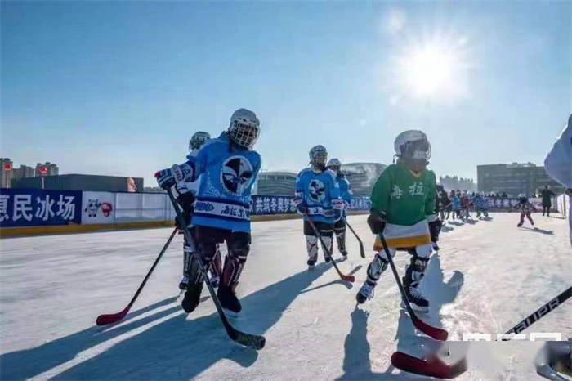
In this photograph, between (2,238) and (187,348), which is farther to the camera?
(2,238)

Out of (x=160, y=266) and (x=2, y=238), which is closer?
(x=160, y=266)

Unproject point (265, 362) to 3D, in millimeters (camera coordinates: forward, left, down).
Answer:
(2266, 124, 1062)

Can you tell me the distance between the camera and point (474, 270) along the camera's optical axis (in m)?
5.50

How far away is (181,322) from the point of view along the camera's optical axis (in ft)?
10.1

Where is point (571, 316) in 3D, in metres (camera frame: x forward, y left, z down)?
(3.12, -2.43, 1.07)

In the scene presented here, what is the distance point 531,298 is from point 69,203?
15.0 meters

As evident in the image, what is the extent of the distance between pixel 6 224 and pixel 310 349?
45.4 ft

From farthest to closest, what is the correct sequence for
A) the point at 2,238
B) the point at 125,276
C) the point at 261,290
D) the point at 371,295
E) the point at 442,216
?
the point at 442,216
the point at 2,238
the point at 125,276
the point at 261,290
the point at 371,295

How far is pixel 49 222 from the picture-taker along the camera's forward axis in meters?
13.5

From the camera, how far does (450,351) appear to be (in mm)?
2387

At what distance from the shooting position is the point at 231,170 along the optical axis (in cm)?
324

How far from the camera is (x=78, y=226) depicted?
1414cm

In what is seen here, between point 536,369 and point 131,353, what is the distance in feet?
8.09

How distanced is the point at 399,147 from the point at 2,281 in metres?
5.12

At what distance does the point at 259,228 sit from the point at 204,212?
1270cm

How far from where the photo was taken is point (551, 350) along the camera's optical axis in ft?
7.06

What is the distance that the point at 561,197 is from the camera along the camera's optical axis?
26094 millimetres

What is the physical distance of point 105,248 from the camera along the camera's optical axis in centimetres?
834

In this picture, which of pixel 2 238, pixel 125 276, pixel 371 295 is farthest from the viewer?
pixel 2 238

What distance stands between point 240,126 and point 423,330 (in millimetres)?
2235

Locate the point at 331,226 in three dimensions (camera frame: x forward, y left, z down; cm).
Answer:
(630, -78, 62)
